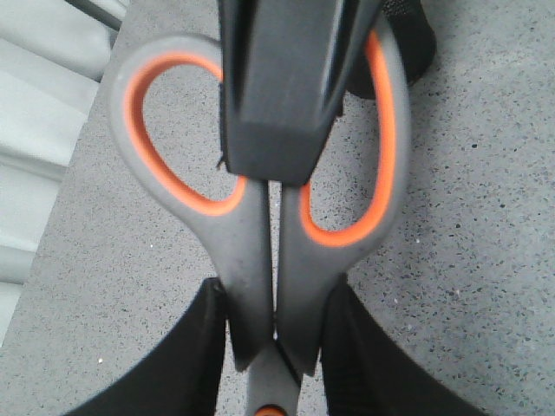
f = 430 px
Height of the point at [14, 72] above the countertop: 10 cm
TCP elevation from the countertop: 19 cm
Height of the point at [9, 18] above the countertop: 12 cm
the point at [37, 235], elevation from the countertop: 0 cm
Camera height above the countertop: 30 cm
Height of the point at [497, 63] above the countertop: 0 cm
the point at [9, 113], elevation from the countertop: 9 cm
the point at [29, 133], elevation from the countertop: 5 cm
